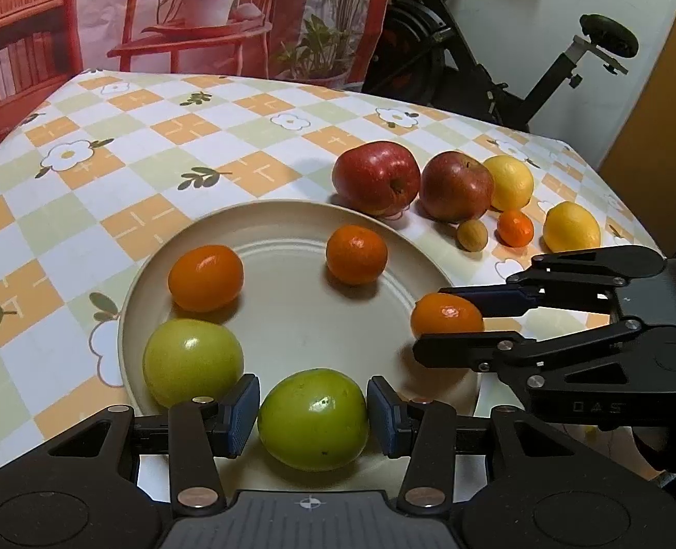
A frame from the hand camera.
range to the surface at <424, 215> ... 13.3 inches
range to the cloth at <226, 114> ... 15.4 inches
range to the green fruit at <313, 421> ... 5.4 inches
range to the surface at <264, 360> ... 8.0 inches
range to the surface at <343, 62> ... 46.9 inches
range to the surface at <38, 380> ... 6.3 inches
